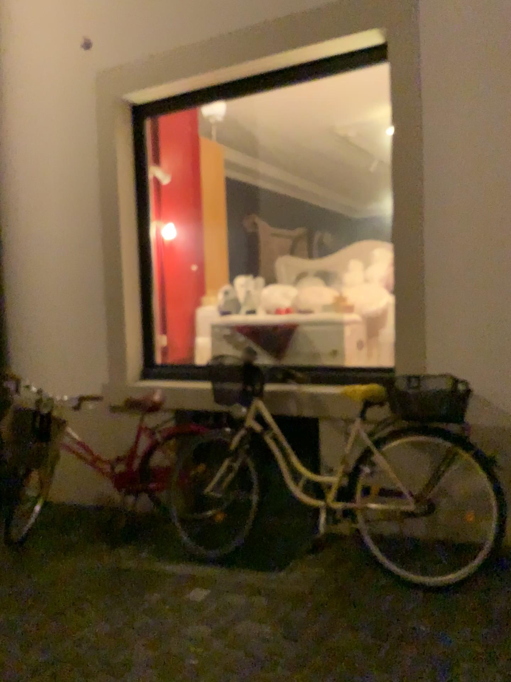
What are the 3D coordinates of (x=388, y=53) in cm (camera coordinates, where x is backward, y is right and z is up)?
(-301, 70, 147)

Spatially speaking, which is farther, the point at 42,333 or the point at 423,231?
the point at 42,333

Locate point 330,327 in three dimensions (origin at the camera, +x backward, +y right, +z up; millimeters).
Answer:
(-3553, 467, 36)

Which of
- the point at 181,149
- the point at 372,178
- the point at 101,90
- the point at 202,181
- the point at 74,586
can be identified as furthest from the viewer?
the point at 181,149

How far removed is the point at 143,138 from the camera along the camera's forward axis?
4051 millimetres

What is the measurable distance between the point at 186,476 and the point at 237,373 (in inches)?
30.0

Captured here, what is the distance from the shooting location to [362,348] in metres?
3.45

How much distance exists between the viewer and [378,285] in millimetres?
3369

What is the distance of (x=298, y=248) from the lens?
3572mm

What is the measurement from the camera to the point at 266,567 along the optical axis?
2934mm

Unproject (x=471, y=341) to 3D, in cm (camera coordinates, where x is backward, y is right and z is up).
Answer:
(-288, 109, -4)

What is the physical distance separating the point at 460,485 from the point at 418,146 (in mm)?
1744

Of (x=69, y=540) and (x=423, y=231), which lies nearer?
(x=423, y=231)

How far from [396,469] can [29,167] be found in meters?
3.35

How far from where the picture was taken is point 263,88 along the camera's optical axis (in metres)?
3.58

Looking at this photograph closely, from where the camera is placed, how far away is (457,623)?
2.26 metres

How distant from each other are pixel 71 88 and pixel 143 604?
337 centimetres

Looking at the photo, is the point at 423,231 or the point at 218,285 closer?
the point at 423,231

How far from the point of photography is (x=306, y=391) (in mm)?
3285

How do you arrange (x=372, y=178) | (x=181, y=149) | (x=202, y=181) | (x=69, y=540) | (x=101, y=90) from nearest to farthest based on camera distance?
(x=372, y=178), (x=69, y=540), (x=101, y=90), (x=202, y=181), (x=181, y=149)

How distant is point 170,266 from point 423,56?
2355 mm

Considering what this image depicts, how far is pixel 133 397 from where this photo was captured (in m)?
3.85

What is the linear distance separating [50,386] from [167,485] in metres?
1.35
